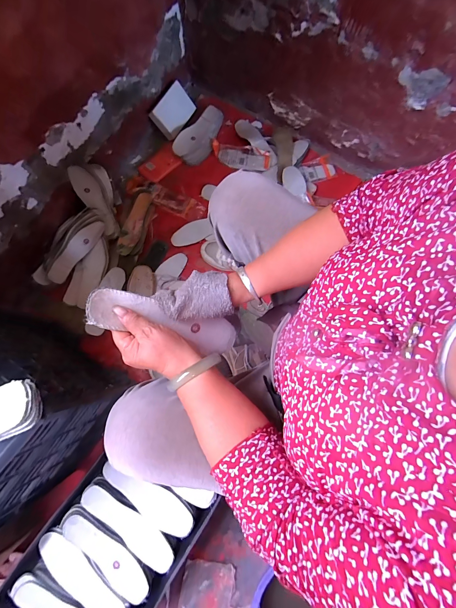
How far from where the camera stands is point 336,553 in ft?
0.710

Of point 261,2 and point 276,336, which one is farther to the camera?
point 261,2

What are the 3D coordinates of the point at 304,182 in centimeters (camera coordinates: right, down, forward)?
(26.1, -41.4, 92.7)

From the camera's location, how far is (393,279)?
0.241 m

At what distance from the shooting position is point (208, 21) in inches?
32.20

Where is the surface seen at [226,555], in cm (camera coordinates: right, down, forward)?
(-0.4, 67.6, 73.2)

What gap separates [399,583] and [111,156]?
3.516ft

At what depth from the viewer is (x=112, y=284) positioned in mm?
822

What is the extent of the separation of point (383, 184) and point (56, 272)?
2.775 feet

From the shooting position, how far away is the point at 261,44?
801 millimetres

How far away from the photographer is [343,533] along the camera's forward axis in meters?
0.222

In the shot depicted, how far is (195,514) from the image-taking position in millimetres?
594

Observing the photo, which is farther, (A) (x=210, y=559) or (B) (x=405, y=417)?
(A) (x=210, y=559)

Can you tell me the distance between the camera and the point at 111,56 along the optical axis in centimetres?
71.0

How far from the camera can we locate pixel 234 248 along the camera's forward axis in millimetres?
483

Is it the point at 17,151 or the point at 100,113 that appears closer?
the point at 17,151

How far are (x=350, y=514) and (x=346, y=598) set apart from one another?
5.2 cm

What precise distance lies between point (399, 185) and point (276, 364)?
0.272 metres

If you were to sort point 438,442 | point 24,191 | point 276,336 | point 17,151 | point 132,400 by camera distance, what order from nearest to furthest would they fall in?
point 438,442 < point 132,400 < point 276,336 < point 17,151 < point 24,191

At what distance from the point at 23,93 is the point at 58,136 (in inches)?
4.67

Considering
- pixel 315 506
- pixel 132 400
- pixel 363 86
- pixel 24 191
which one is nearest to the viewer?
pixel 315 506

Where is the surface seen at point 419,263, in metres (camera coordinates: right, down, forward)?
(0.154, -0.033, 0.220)

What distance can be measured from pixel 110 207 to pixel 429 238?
2.861 ft
